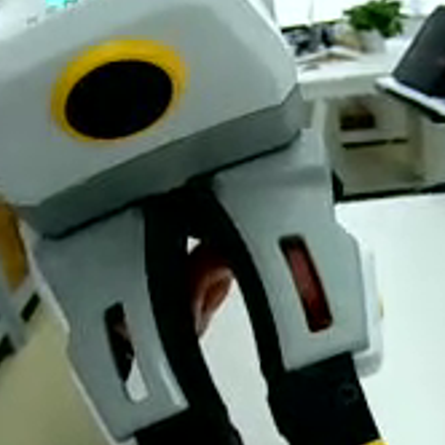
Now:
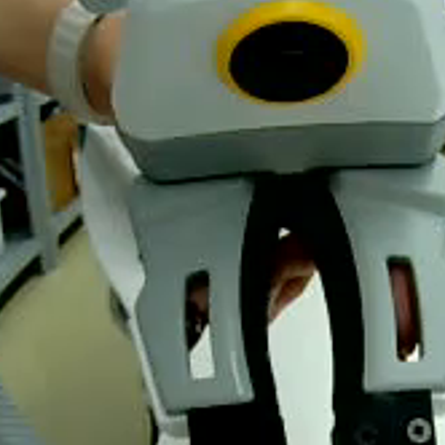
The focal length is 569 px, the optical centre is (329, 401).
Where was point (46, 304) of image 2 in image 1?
[23, 380]
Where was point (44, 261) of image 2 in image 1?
[13, 339]
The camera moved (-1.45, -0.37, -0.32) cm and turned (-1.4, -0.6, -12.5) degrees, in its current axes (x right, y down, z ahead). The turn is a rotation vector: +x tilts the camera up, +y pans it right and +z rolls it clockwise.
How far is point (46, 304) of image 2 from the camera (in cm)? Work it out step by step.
Match in image 1: (23, 380)
Lens distortion: too large to triangulate
Estimated depth ≈ 179.0 cm
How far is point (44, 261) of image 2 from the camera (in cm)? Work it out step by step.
Match in image 1: (13, 339)
Lens distortion: too large to triangulate
Estimated depth ≈ 192.5 cm
